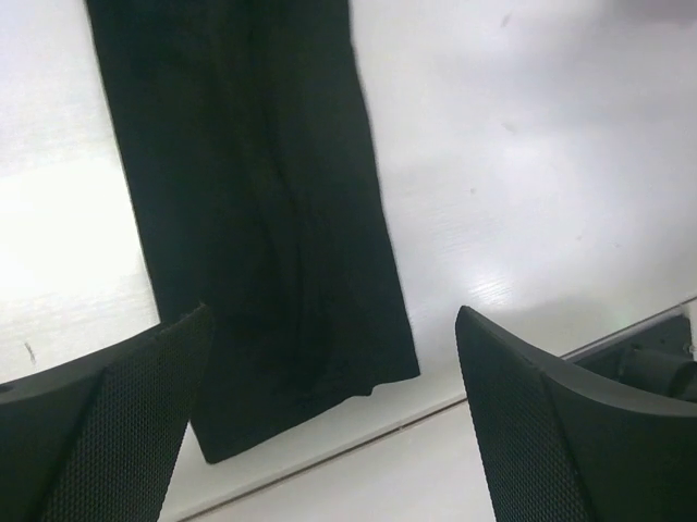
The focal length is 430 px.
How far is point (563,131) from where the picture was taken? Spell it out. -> forty-two centimetres
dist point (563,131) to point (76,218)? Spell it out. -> forty-three centimetres
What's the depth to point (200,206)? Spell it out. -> thirty-one centimetres
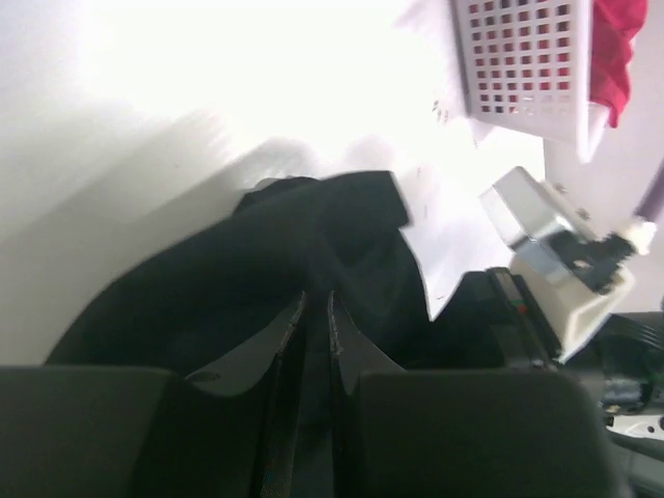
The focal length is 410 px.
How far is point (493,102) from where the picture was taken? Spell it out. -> thirty-six centimetres
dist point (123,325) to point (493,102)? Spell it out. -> thirty-four centimetres
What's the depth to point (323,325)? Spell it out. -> eighteen centimetres
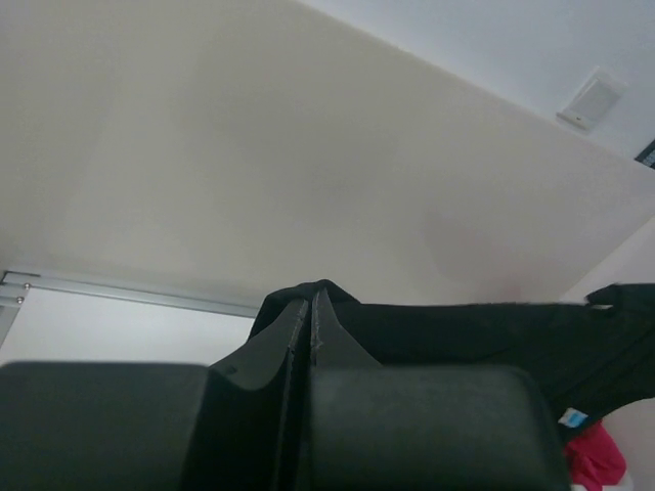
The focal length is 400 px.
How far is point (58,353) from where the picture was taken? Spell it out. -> fifty-nine centimetres
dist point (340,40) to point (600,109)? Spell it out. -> forty-nine centimetres
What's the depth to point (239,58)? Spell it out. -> fifty-one centimetres
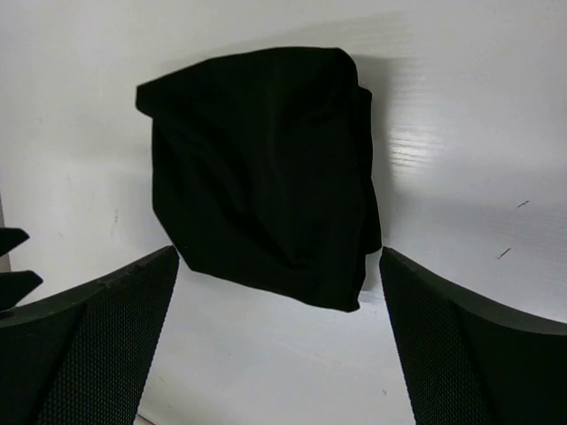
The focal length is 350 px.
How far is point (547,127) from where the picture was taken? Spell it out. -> twenty-two centimetres
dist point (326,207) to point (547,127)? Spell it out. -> fifteen centimetres
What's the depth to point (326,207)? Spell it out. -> twenty-five centimetres
